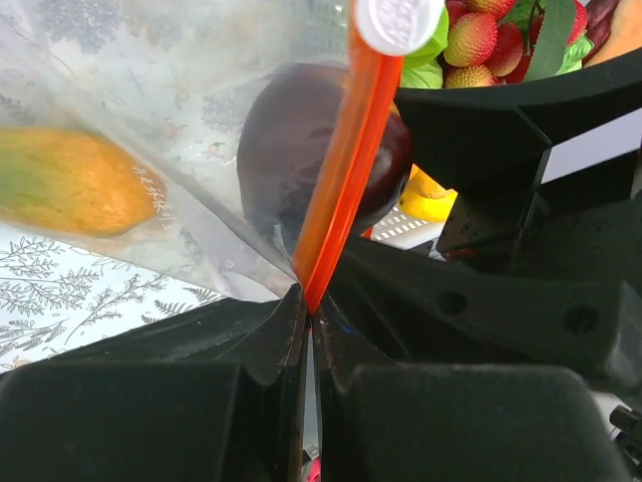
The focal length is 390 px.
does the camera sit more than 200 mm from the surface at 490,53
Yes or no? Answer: Yes
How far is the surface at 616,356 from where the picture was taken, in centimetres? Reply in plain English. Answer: Along the camera's viewing axis, the surface at 616,356 is 8.3 cm out.
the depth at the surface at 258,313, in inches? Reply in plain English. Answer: The distance between the lens and the surface at 258,313 is 19.4 in.
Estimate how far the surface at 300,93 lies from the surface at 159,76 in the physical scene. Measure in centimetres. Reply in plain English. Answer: The 3D distance between the surface at 159,76 and the surface at 300,93 comes to 19.3 cm.
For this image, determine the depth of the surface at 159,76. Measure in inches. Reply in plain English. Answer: The distance between the lens and the surface at 159,76 is 11.2 in.
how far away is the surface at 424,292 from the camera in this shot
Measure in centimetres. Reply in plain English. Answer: The surface at 424,292 is at a depth of 12.0 cm.
